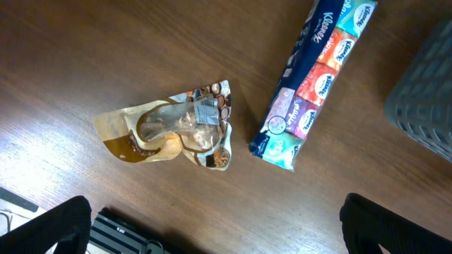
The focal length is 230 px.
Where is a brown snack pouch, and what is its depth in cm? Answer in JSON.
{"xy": [176, 124], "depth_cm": 35.9}
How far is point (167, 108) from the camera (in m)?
0.380
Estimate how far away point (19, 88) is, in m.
0.387
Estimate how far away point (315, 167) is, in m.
0.401
